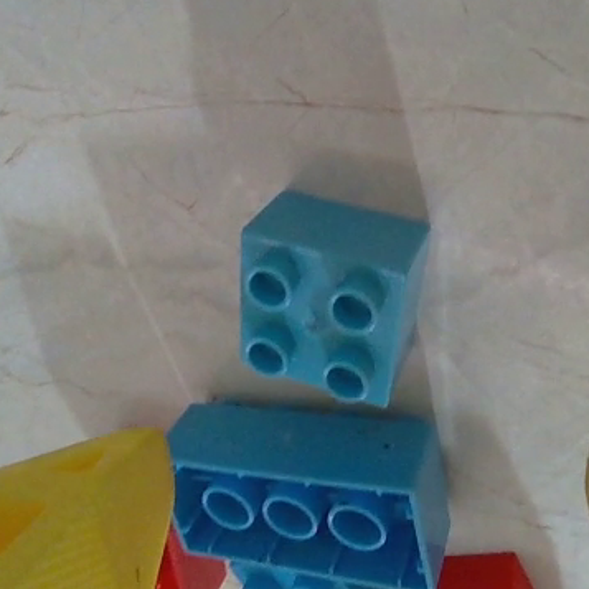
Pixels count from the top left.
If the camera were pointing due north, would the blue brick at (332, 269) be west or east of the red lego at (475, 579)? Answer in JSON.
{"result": "west"}
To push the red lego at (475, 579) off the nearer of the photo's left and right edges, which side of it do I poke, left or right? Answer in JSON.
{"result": "left"}
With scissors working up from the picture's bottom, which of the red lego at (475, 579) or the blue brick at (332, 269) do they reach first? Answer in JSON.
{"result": "the red lego"}
